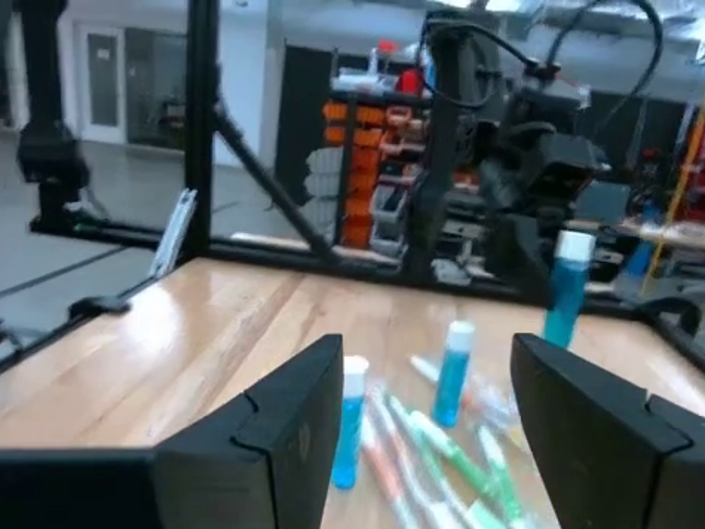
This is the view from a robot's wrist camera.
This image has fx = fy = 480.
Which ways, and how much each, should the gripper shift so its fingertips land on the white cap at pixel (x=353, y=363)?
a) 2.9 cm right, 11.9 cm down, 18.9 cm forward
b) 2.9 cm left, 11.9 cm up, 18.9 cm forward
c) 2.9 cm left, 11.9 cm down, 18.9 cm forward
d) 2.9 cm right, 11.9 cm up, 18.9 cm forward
c) 2.9 cm left, 11.9 cm down, 18.9 cm forward
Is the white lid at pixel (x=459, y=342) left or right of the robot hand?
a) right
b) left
a) right
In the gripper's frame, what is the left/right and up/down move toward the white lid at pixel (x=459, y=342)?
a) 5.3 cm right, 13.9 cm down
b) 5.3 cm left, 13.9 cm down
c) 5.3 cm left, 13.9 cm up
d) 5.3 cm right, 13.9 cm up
a) 5.3 cm right, 13.9 cm down
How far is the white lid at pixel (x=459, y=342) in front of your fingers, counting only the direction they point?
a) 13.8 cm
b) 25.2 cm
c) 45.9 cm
b) 25.2 cm
